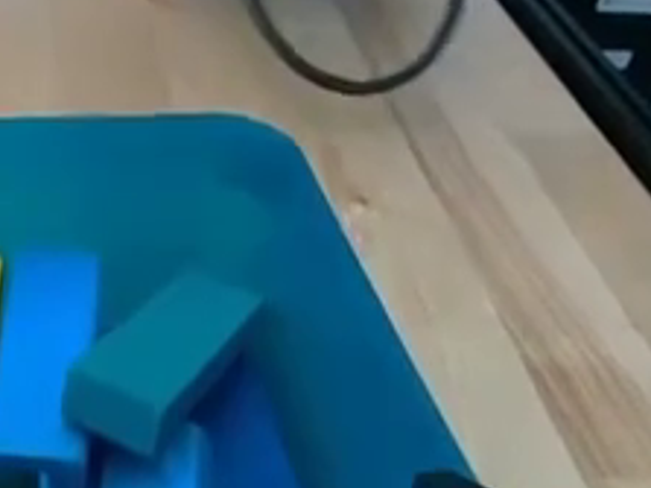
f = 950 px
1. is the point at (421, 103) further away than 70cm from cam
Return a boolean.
False
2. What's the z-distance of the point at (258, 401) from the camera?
24.4cm.
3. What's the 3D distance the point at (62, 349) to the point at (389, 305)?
13.6cm.
